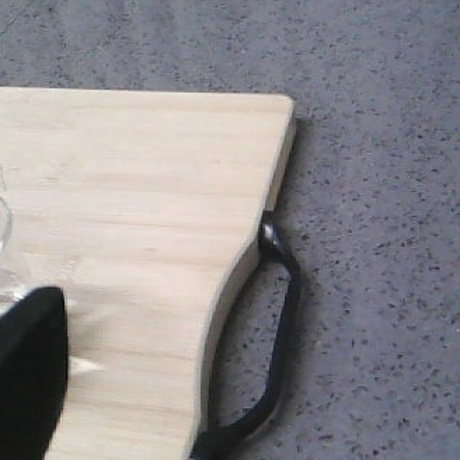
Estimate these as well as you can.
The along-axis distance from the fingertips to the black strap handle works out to 0.06 m.
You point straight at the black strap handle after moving 0.02 m left and 0.09 m down.
